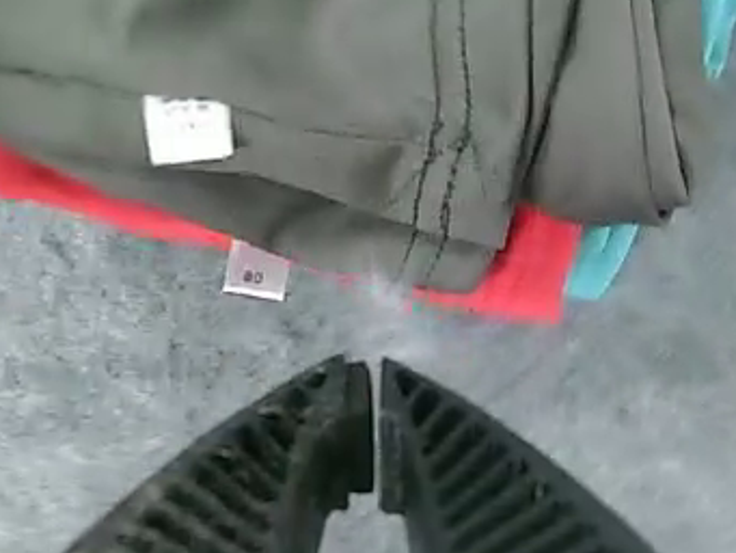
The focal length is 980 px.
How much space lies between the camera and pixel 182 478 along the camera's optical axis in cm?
11.0

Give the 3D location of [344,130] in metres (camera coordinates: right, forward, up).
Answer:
(-0.005, 0.191, 0.028)

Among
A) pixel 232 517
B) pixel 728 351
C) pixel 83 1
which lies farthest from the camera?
pixel 728 351

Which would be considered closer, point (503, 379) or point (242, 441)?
point (242, 441)

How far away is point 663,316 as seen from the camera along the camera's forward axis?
31.5 centimetres

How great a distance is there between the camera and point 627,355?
31.6cm

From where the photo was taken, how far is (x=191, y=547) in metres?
0.100

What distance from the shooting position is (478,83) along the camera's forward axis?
7.35 inches

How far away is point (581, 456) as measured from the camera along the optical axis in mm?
316

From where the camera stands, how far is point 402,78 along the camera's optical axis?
0.619 feet

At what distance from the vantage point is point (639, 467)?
1.034 feet

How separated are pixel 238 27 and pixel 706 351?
0.199 meters

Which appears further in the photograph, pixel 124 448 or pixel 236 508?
pixel 124 448

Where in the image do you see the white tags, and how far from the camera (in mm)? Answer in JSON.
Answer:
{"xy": [188, 130], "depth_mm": 189}

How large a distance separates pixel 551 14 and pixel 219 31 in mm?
63

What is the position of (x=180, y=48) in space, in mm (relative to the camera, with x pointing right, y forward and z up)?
(-35, 187, 43)

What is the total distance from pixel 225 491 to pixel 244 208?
0.107 meters

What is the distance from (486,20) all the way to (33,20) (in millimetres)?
84
